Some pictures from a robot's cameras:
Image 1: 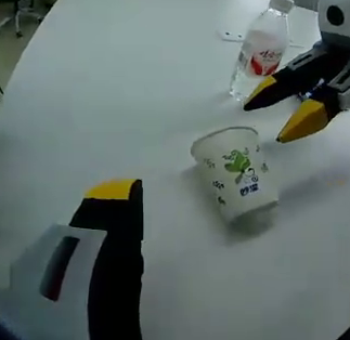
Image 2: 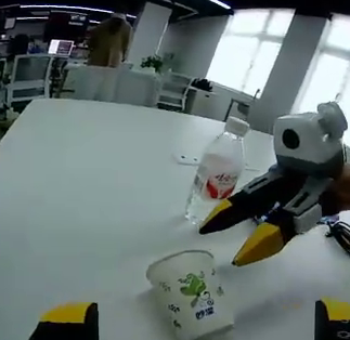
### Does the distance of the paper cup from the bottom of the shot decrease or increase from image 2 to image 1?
Increase

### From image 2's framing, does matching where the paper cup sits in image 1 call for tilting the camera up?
No

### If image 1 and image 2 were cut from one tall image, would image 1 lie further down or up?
Down

